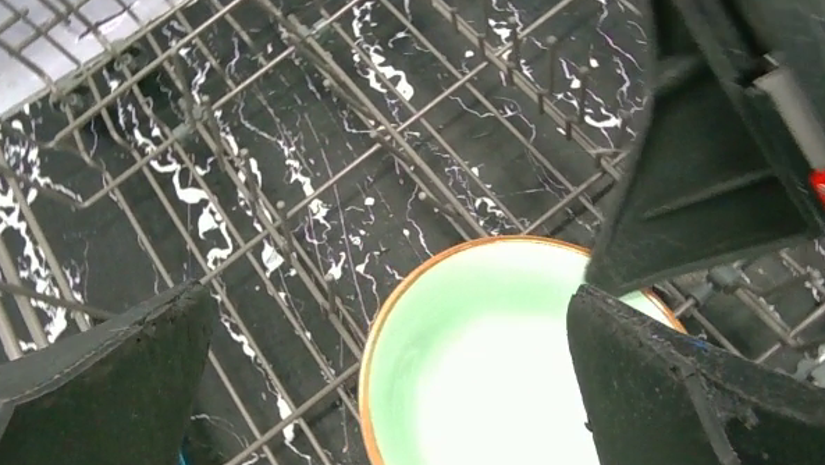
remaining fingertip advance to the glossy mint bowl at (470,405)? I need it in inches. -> 0.5 inches
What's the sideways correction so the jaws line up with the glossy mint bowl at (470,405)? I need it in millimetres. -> right: 31 millimetres
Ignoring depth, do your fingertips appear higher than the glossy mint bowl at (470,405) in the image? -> yes
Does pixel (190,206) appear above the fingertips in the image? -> yes
